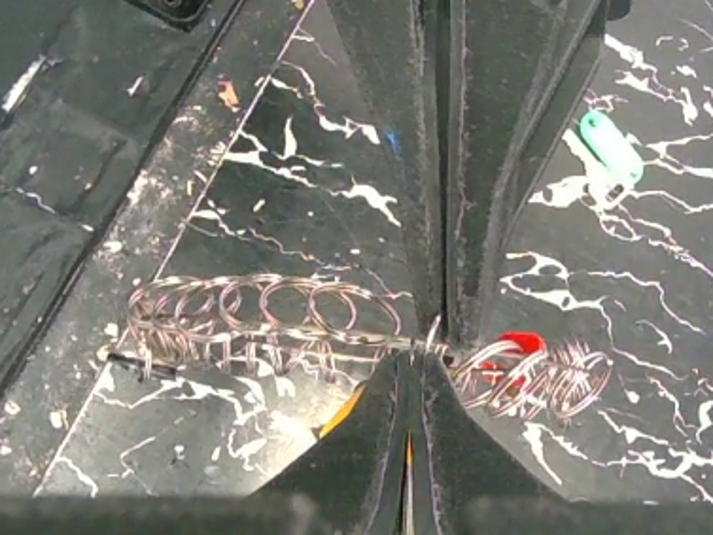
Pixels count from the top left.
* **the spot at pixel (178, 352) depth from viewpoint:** 36.2cm
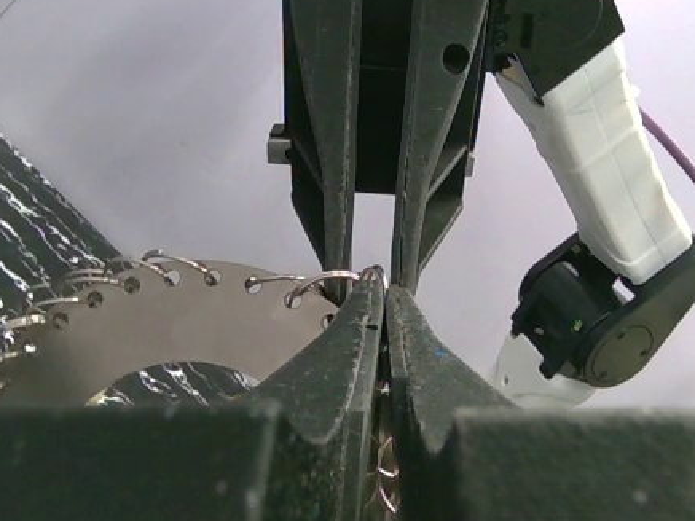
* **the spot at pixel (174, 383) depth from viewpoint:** 69.8cm
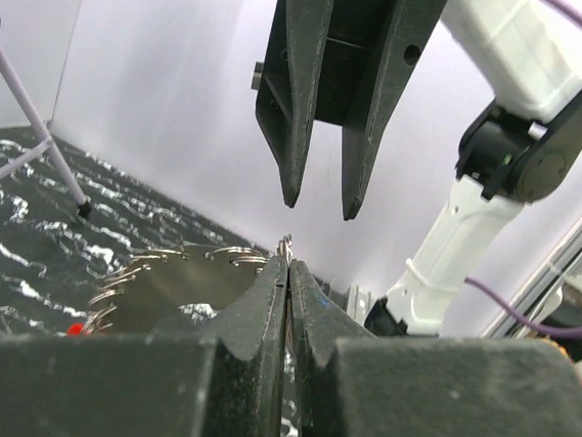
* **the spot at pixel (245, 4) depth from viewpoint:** 71.7cm
